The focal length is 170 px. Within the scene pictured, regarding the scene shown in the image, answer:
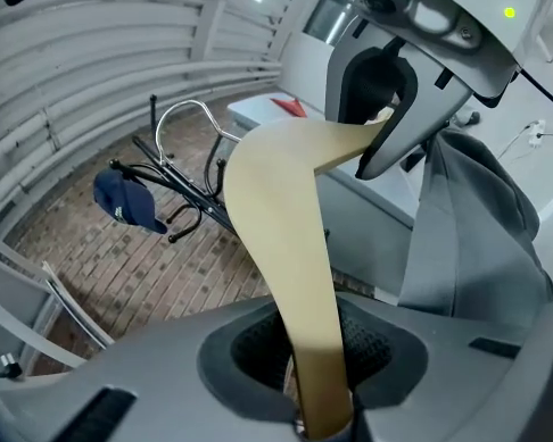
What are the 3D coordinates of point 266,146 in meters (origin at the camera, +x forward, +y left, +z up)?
(0.082, 0.006, 0.038)

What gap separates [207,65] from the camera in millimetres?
1248

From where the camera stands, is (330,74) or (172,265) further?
(172,265)

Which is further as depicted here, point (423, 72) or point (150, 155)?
point (150, 155)

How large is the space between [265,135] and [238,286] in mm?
830

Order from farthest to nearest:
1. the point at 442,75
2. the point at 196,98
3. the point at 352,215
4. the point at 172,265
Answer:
the point at 196,98 → the point at 172,265 → the point at 352,215 → the point at 442,75

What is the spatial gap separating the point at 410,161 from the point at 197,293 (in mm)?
2491

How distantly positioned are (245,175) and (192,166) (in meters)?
1.234

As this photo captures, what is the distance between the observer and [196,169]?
3.640 ft

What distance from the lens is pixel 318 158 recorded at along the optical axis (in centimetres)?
8.4

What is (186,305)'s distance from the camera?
2.262ft

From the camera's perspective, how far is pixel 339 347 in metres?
0.066

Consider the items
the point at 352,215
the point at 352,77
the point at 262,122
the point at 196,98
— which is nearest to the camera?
the point at 352,77

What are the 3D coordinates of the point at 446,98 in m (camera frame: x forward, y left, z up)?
(0.048, -0.085, 0.063)

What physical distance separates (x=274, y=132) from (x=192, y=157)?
1296 millimetres

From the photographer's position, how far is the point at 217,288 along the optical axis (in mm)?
776

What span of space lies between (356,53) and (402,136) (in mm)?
64

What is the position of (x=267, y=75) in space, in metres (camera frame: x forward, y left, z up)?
(2.326, 0.232, 2.414)

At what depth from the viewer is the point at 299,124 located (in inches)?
3.57

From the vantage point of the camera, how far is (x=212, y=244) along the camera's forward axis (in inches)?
34.71

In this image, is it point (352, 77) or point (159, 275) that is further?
point (159, 275)

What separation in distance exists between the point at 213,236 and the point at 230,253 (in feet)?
0.426

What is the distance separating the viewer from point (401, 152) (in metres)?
0.084
